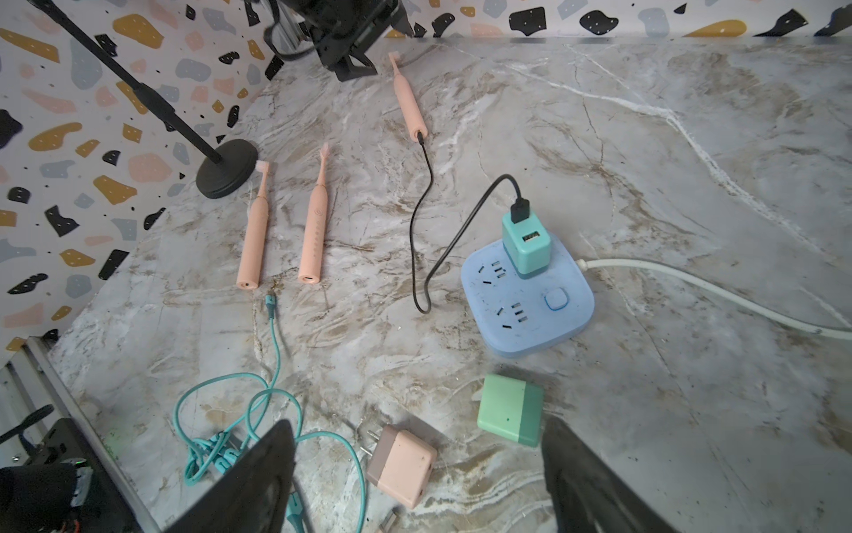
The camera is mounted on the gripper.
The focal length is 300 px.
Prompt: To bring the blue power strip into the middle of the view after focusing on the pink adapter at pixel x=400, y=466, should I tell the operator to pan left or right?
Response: Right.

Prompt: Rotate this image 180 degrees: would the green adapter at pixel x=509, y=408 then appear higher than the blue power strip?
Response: Yes.

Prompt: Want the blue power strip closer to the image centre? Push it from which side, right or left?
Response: Right.

